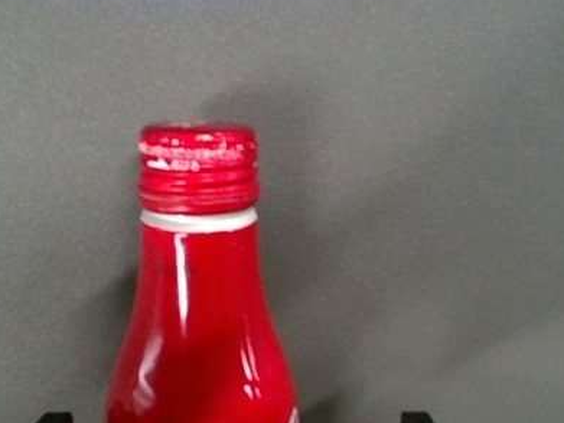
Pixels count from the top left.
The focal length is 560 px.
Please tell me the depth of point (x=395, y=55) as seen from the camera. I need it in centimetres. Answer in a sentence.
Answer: Point (x=395, y=55) sits about 15.2 centimeters away.
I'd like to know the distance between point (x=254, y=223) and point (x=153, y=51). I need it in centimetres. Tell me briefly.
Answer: Somewhere around 5.1 centimeters.
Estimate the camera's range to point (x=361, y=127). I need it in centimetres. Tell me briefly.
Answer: Close to 15.5 centimeters.
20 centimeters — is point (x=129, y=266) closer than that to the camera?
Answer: yep
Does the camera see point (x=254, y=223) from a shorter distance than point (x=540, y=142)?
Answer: yep
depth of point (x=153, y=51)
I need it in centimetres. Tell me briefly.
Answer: Roughly 14.1 centimeters.
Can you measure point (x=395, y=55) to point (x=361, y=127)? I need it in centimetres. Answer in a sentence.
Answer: It's about 2.1 centimeters.
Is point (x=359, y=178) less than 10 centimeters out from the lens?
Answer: nope
